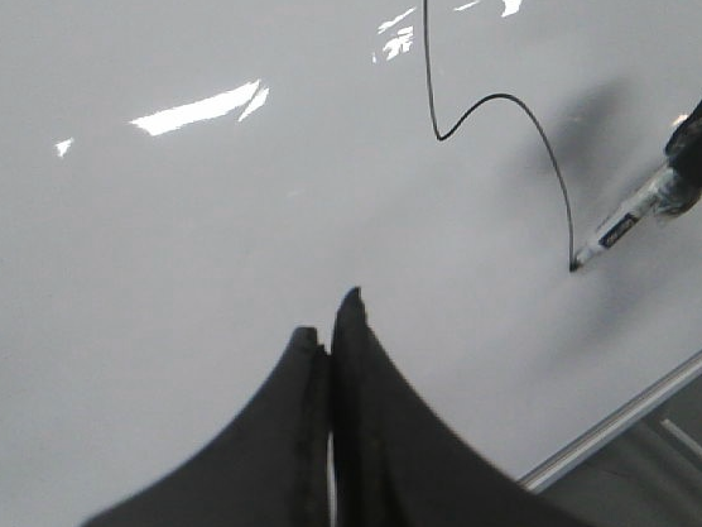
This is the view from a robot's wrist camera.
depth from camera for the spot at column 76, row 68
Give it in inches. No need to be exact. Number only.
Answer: 11
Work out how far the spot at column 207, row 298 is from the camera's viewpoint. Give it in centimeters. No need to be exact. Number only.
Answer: 33
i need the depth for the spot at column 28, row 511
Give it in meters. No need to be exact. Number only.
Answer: 0.30
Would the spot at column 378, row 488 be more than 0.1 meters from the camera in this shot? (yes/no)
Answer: no
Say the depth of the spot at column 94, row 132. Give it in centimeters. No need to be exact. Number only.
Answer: 30
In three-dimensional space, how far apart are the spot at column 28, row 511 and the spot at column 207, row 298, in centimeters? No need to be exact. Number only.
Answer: 13
